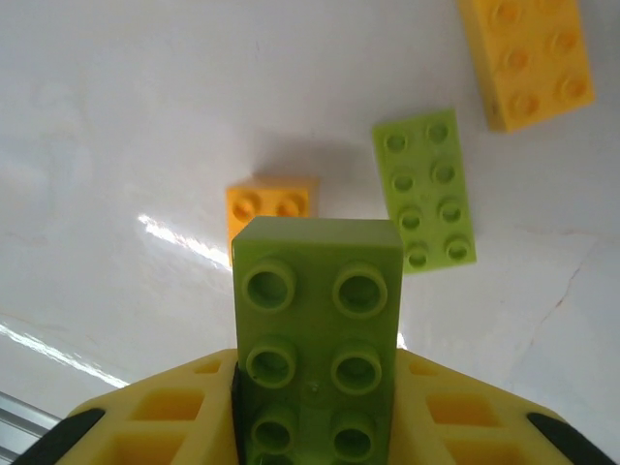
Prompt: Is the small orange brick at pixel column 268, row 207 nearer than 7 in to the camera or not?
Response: yes

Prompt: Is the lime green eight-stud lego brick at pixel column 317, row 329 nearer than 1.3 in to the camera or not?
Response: no

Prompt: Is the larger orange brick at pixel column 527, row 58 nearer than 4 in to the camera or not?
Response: no

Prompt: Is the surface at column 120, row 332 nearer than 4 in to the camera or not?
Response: no

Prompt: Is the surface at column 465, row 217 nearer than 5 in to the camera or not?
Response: no

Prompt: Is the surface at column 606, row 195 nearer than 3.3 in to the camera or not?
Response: no

